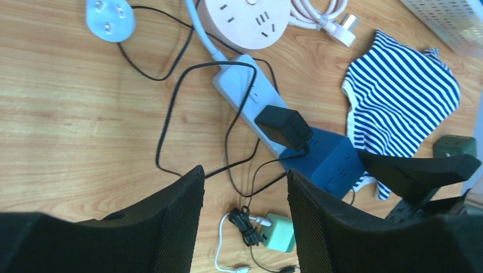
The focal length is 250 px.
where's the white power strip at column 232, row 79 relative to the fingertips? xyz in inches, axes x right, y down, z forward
[-0.5, -3.1, 3.7]

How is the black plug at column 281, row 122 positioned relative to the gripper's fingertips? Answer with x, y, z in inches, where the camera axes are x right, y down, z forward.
[1.3, -1.3, 3.0]

